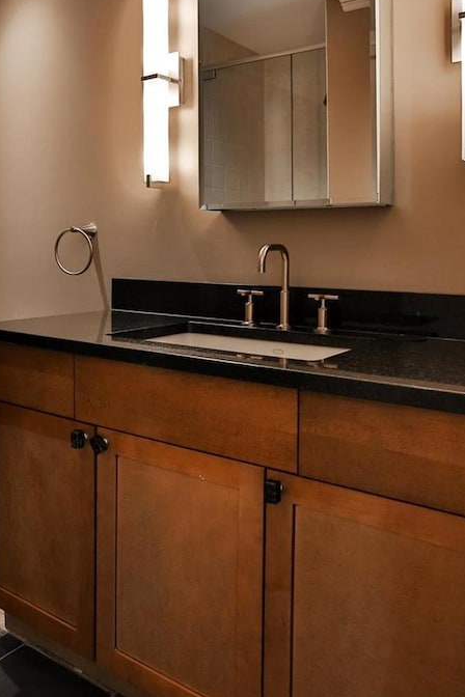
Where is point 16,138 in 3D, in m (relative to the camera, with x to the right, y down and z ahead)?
(-0.85, -0.83, 2.47)

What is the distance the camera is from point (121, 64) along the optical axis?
2.10 m

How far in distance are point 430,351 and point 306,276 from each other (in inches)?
19.7

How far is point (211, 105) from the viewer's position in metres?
1.85

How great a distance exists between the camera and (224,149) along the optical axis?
184 centimetres

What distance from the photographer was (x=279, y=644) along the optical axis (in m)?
1.21

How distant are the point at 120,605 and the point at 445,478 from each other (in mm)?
840

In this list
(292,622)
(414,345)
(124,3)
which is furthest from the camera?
(124,3)

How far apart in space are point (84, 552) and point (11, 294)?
1348 millimetres

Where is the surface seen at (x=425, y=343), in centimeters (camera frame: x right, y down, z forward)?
(44, -1, 147)

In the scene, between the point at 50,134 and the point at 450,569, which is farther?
the point at 50,134

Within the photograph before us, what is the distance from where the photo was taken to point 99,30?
2.15m

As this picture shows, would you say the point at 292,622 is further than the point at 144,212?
No

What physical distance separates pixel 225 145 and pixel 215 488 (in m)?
1.03

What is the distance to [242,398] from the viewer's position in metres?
1.23

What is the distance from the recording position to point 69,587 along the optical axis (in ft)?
5.22

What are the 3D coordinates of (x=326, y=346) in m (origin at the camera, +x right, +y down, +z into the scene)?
(0.22, 0.00, 1.50)

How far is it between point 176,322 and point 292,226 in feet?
1.41

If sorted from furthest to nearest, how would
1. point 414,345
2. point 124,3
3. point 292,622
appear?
point 124,3 → point 414,345 → point 292,622

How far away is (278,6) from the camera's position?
169cm

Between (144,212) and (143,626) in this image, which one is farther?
(144,212)

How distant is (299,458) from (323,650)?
13.3 inches

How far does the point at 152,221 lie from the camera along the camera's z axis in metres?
2.08
